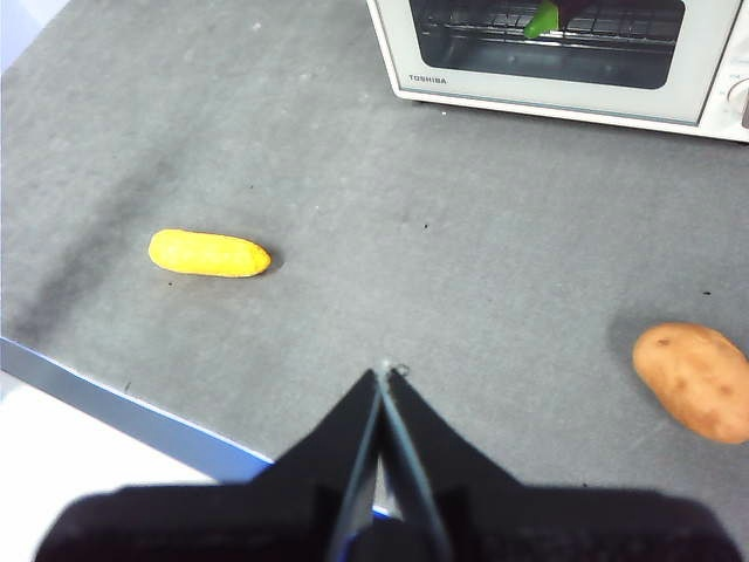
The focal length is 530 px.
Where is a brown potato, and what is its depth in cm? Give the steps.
Position in the image: (693, 379)
Edge pixels: (690, 323), (690, 430)
Apparent size = 430 - 323 = 107 px
True size: about 7.4 cm
Distance = focal length * true size / apparent size = 530 * 7.4 / 107 = 36.7 cm
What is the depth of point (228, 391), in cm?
49.3
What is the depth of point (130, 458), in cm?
48.8
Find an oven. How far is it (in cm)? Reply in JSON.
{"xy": [562, 53], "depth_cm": 46.6}
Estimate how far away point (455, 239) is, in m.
0.51
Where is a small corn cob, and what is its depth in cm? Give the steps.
Position in the image: (208, 253)
Edge pixels: (149, 247), (271, 262)
Apparent size = sqrt((271 - 149)^2 + (262 - 247)^2) = 123 px
True size: about 13.0 cm
Distance = focal length * true size / apparent size = 530 * 13.0 / 123 = 56.0 cm
